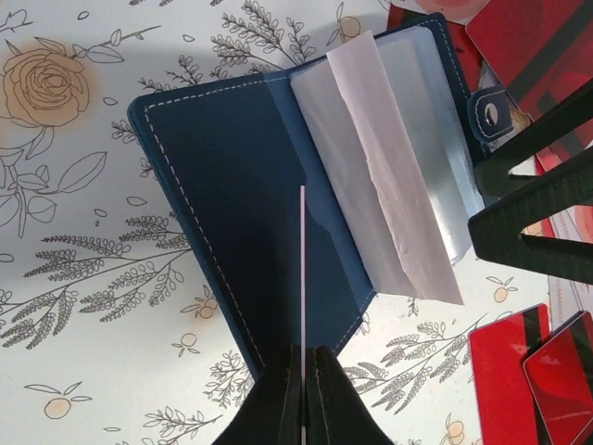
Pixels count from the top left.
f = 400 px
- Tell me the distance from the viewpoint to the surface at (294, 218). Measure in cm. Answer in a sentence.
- In this image, the depth of the surface at (294, 218) is roughly 13 centimetres.
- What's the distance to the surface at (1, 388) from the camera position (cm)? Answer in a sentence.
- The surface at (1, 388) appears at a camera distance of 14 centimetres.
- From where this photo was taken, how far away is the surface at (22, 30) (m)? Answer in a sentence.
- In camera coordinates, the surface at (22, 30) has a depth of 0.13 metres.
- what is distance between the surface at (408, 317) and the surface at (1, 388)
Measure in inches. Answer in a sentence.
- Measured in 3D, the distance from the surface at (408, 317) to the surface at (1, 388) is 7 inches.
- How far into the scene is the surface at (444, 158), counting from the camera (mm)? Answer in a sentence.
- The surface at (444, 158) has a depth from the camera of 178 millimetres.
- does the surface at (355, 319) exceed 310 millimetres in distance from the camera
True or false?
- false
